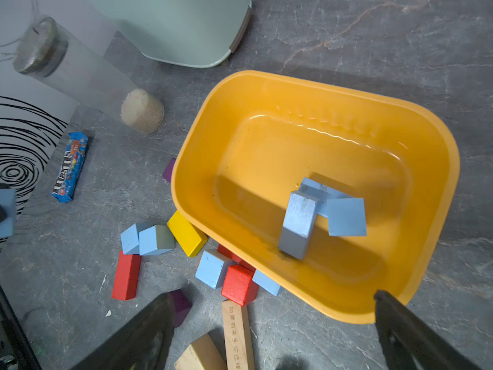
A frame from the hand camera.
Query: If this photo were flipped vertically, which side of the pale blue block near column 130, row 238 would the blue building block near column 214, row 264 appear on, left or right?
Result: Right
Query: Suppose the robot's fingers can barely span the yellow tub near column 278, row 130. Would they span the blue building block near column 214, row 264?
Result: Yes
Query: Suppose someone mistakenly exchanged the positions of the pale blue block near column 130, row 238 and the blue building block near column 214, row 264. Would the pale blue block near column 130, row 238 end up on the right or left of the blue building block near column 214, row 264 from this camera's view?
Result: Right
